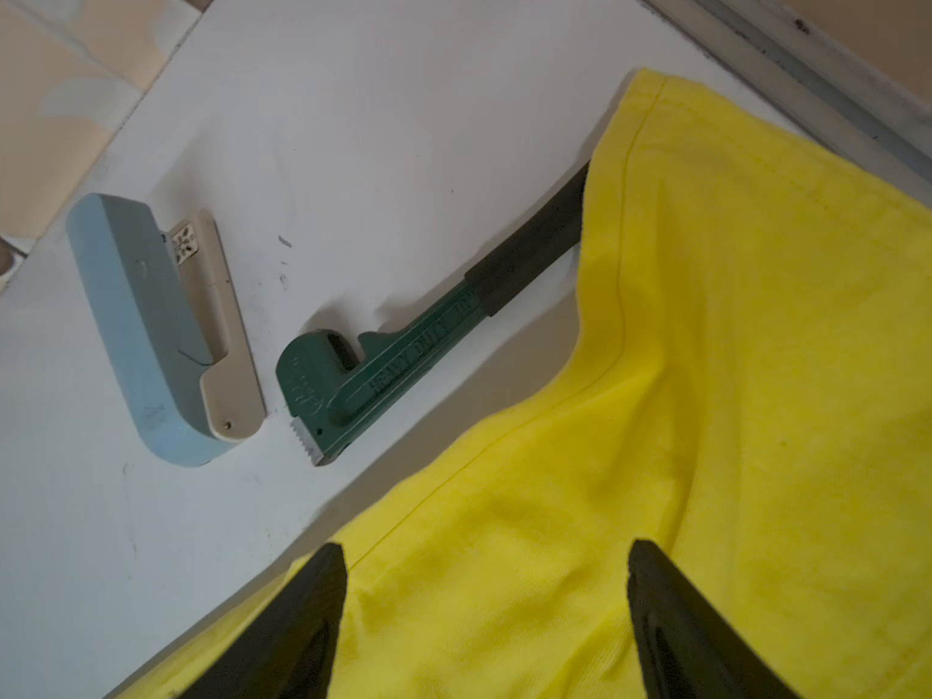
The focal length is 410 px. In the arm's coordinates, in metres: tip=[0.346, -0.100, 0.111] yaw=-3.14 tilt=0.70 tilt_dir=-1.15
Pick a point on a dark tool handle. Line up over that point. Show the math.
Dark tool handle: at (546, 235)
Going straight down, the gripper lands at: (548, 490)
Error right in the picture ≈ 0.003 m
Error up in the picture ≈ 0.106 m
Picture right, in the arm's axes = (cos(yaw), sin(yaw)) = (cos(-3.14), sin(-3.14)) = (-1.000, -0.002)
Picture up, in the arm's axes = (-sin(yaw), cos(yaw)) = (0.002, -1.000)
Move = error right * picture right + error up * picture up = 0.003 * (-1.000, -0.002) + 0.106 * (0.002, -1.000) = (-0.003, -0.106) m
New position = tip + move = (0.346, -0.100) + (-0.003, -0.106) = (0.343, -0.206) m
Distance to move = sqrt((-0.003)^2 + (-0.106)^2) = 0.106 m
Lined up to begin with (within 0.02 m)? 0.106 >= 0.02, so no
